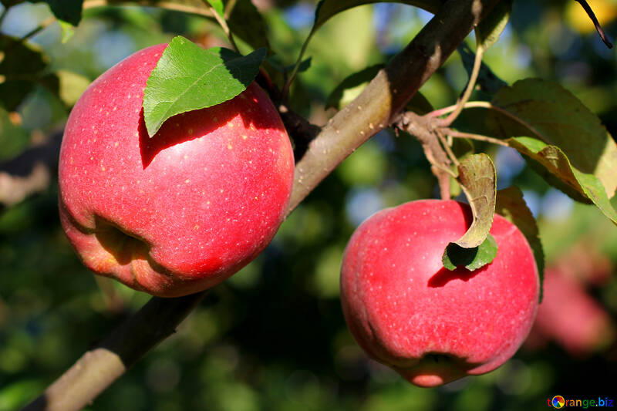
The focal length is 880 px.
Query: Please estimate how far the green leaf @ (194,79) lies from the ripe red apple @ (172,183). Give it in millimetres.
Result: 35 millimetres.
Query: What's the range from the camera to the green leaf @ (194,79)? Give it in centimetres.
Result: 28.9 centimetres.
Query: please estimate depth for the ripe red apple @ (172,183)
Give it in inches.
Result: 11.5 inches.
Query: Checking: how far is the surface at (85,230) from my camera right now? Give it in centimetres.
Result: 31.6 centimetres.
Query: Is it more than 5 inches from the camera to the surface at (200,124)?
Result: Yes.
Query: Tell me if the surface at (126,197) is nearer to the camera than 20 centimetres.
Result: No.
